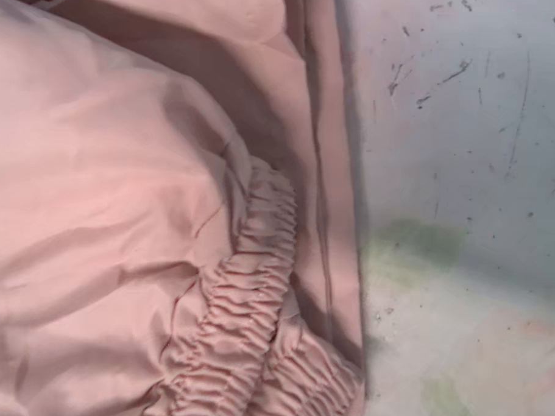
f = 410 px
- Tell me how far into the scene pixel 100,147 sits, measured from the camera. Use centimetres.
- It's about 15.9 cm away.
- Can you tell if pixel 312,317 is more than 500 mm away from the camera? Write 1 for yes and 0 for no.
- 0
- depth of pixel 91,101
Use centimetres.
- I'd say 15.2 cm.
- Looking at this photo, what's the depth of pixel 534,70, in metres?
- It's 0.188 m away.
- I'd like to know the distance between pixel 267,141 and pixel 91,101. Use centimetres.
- 8.0 cm or so.
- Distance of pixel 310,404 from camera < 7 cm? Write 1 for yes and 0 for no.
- 0
